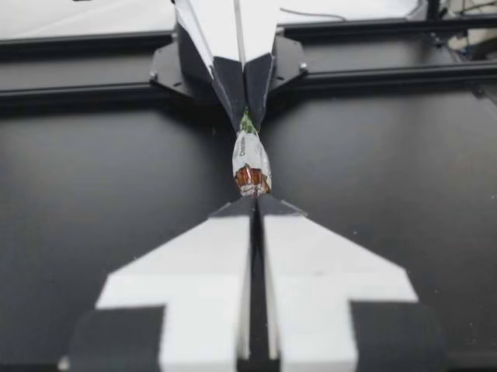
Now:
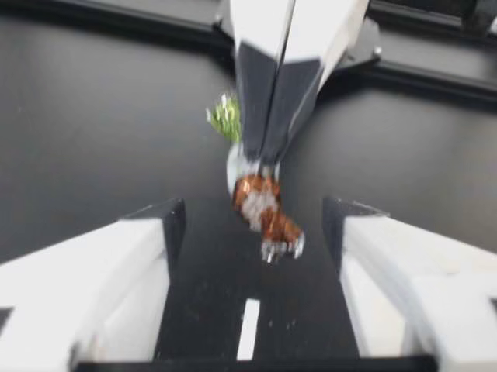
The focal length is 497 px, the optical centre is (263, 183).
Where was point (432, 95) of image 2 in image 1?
[363, 91]
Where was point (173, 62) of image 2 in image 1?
[122, 123]
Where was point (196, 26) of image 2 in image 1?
[136, 86]
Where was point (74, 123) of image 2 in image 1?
[43, 200]
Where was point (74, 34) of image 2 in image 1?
[27, 122]
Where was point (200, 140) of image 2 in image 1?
[160, 186]
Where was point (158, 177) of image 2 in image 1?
[129, 228]
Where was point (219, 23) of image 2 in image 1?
[155, 79]
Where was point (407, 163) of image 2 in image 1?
[350, 158]
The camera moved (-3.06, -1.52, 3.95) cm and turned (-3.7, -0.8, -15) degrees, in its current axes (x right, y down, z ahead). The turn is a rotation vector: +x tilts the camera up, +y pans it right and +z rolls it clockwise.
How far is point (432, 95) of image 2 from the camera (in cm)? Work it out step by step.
In image 1: (363, 91)
Lens distortion: small
Without the rotation = (363, 91) rotated by (3.7, 0.8, 15) degrees = (396, 88)
Shift in x = 396 − 432 = -36 px
Pixels from centre = 396 − 263 = 133 px
Depth = (focal length × move right − pixels from centre × move ahead) / shift = (497 × (-3.06) − 133 × 3.95) / (-36) = (-1520.82 − 525.35) / (-36) = -2046.17 / (-36) = 56.8 cm
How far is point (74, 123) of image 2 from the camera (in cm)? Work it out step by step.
In image 1: (43, 200)
Lens distortion: small
Without the rotation = (43, 200) rotated by (3.7, 0.8, 15) degrees = (58, 112)
Shift in x = 58 − 74 = -16 px
Pixels from centre = 58 − 263 = -205 px
Depth = (focal length × move right − pixels from centre × move ahead) / shift = (497 × (-3.06) − (-205) × 3.95) / (-16) = (-1520.82 − (-809.75)) / (-16) = -711.07 / (-16) = 44.4 cm
